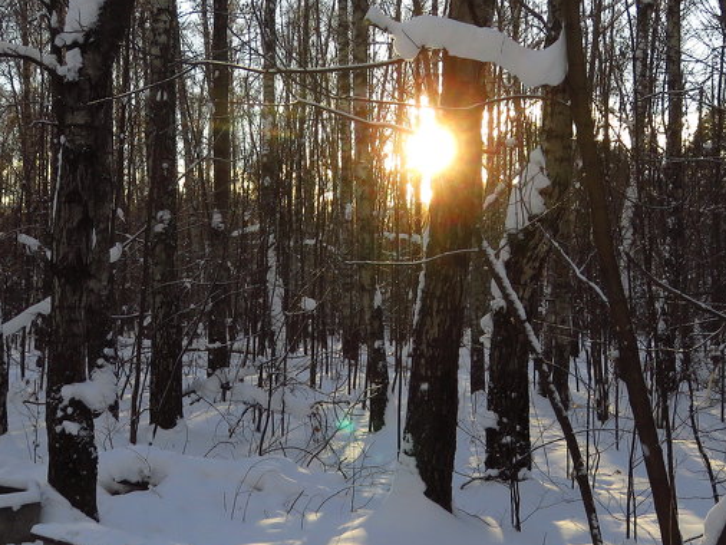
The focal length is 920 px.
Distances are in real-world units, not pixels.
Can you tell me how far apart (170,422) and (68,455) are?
13.7 ft

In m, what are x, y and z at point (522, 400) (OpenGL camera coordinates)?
(1.18, -0.95, -6.77)

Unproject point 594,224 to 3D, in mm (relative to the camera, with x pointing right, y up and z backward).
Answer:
(809, 167, -3203)

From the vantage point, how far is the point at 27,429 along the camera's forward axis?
9.52 m

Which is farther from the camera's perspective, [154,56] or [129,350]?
[129,350]

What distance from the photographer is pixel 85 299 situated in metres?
5.59

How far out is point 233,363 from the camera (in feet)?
44.3

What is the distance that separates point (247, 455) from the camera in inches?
347

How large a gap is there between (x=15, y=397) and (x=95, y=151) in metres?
6.66

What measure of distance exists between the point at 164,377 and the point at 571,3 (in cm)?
693

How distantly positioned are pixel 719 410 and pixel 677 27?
5.55 m

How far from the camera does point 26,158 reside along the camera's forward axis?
47.1 ft

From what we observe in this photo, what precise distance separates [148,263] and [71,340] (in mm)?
4121

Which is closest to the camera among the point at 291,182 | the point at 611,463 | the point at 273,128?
the point at 611,463

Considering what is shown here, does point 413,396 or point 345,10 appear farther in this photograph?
point 345,10

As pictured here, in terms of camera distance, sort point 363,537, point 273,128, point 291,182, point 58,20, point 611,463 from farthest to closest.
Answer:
point 291,182
point 273,128
point 58,20
point 611,463
point 363,537

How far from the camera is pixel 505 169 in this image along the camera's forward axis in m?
13.5

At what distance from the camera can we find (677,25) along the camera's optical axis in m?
13.2

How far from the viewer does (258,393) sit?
32.6 ft

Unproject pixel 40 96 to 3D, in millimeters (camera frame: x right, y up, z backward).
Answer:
(-6202, 3384, -17845)

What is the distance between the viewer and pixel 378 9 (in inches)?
201

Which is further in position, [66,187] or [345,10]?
[345,10]

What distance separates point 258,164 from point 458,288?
11.0 m
